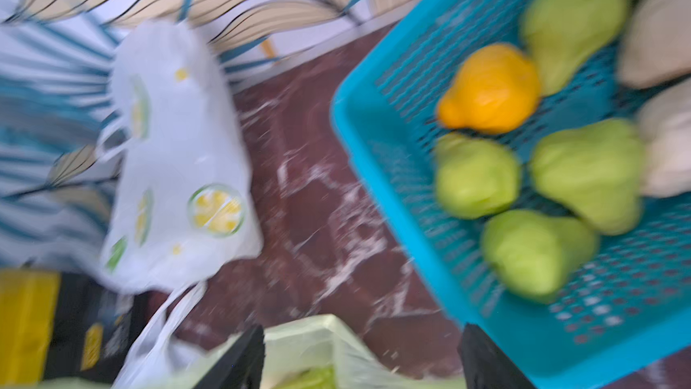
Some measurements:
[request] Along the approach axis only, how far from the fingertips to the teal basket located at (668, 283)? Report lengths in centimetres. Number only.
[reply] 5.8
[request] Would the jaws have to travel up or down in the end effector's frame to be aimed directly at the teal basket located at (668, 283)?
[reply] down
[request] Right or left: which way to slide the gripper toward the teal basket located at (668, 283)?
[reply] right
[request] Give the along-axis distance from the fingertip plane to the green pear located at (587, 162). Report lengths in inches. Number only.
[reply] 4.9
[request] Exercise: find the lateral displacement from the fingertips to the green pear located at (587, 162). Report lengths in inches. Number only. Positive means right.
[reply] 6.5
